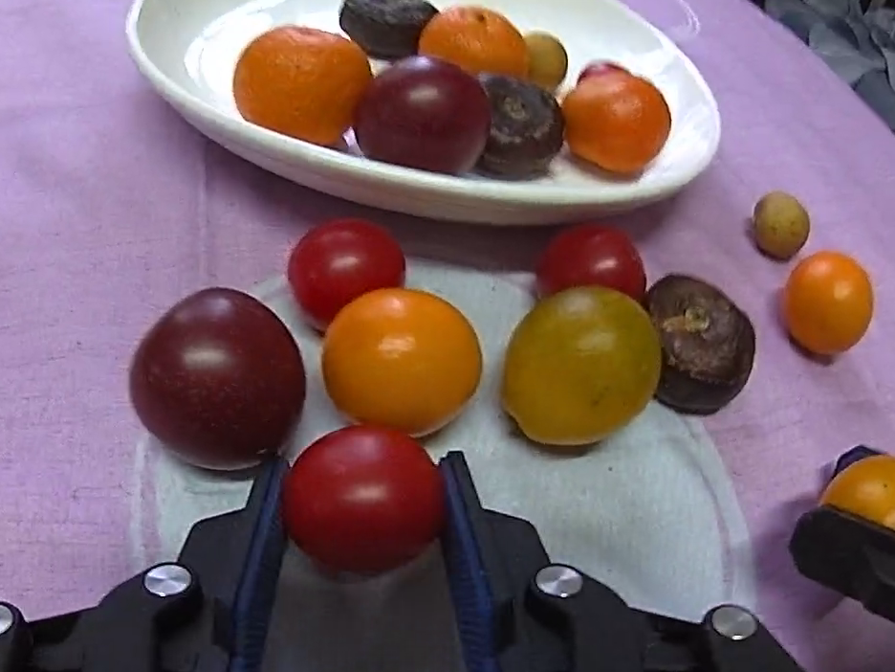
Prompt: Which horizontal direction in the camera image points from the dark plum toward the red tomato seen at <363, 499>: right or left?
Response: right

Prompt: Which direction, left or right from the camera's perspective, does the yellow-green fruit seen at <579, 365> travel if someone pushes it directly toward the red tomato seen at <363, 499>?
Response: left

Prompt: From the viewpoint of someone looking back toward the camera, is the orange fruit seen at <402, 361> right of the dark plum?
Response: no

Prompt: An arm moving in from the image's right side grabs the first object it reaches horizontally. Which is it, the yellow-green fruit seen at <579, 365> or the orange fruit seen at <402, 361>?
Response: the yellow-green fruit

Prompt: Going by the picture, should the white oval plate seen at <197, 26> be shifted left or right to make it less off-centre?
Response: right

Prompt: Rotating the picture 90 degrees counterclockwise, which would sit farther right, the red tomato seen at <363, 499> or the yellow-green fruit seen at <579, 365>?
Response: the red tomato

